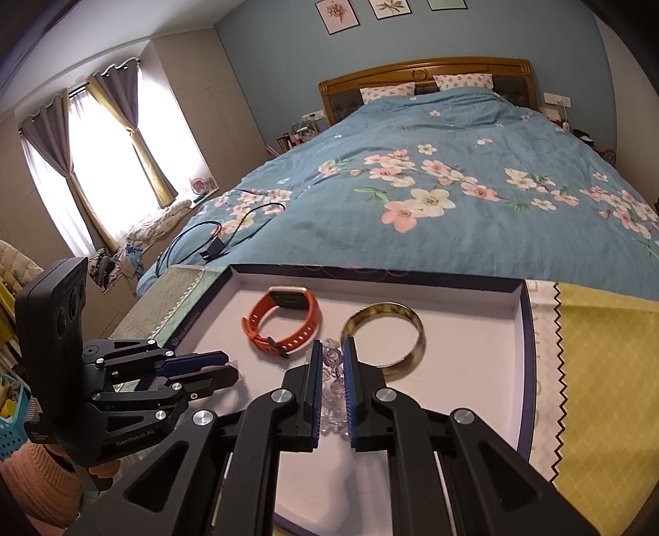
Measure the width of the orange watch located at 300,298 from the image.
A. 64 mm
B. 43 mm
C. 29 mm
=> A
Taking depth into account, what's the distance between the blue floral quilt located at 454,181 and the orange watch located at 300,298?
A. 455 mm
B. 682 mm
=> A
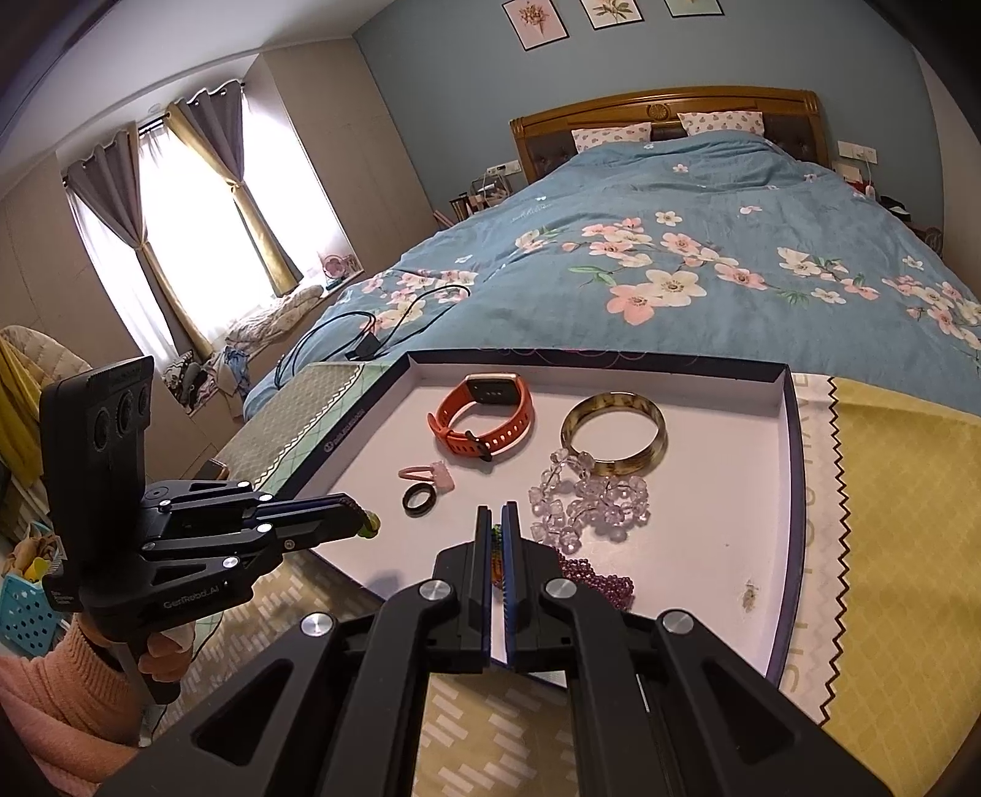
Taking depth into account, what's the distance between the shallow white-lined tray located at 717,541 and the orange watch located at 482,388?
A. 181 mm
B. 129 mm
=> A
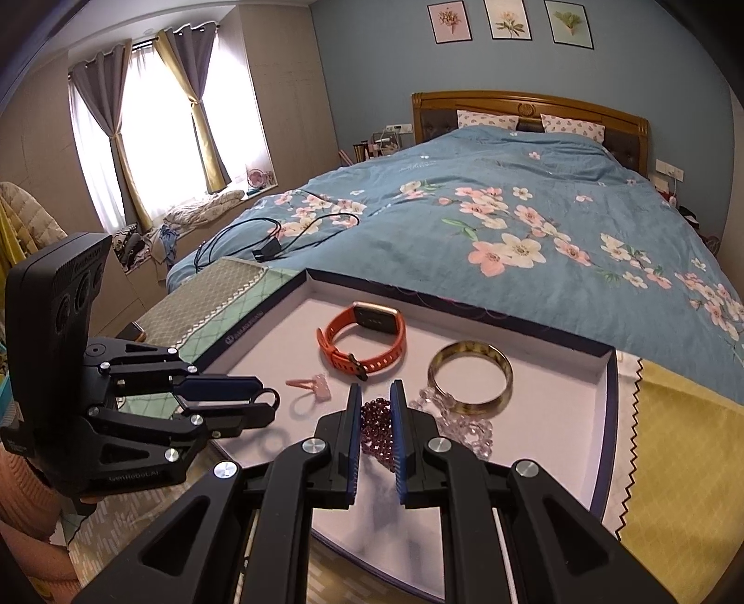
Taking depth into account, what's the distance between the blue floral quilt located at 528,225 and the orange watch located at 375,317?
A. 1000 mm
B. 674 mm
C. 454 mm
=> C
